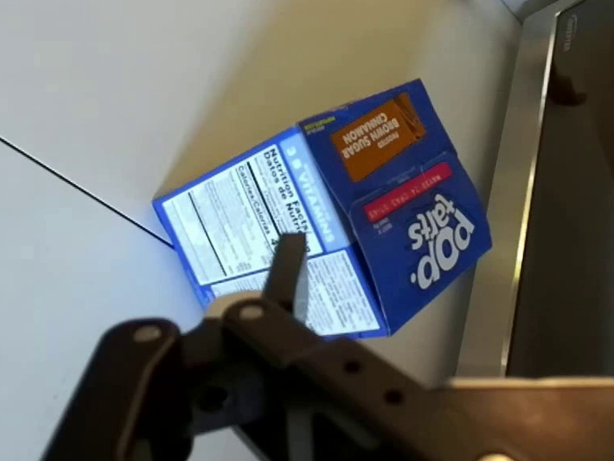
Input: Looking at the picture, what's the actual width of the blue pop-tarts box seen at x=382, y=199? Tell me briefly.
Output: About 93 mm across.
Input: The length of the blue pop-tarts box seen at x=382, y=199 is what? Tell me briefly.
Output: Approximately 162 mm.
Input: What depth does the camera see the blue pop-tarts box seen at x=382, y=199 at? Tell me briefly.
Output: I'd estimate 252 mm.
